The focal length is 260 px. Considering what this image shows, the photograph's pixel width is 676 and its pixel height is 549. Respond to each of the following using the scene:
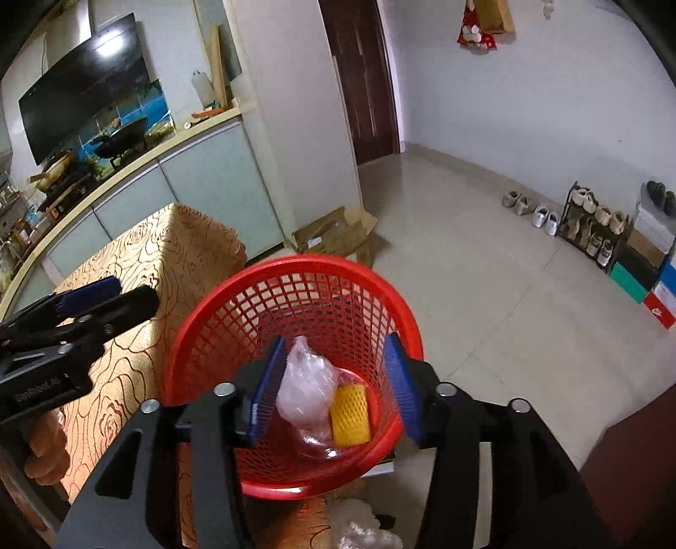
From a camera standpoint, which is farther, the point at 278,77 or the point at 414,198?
the point at 414,198

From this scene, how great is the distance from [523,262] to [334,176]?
3.157ft

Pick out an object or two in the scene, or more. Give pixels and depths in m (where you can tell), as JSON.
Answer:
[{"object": "floor", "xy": [412, 243], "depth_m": 1.247}, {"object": "wall", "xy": [563, 134]}]

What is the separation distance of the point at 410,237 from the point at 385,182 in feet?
2.17

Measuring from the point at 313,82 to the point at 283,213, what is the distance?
22.87 inches

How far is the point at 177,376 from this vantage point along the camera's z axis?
0.584ft

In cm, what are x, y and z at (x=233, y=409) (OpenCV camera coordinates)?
(-3.3, 4.2, 7.1)

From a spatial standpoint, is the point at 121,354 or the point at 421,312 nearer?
the point at 121,354

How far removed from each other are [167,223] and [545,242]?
157.6 centimetres

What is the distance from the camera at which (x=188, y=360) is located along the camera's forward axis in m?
0.20

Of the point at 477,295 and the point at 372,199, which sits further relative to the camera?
the point at 372,199

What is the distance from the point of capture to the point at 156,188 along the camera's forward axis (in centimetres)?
84.5

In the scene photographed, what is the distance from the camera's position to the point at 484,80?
1.08 metres

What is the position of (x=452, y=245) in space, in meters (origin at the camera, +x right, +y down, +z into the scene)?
(0.569, -0.153, 1.176)

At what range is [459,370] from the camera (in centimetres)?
77.4

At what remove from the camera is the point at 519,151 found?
3.961 ft

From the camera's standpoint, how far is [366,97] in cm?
168.4

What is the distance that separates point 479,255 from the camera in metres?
1.10
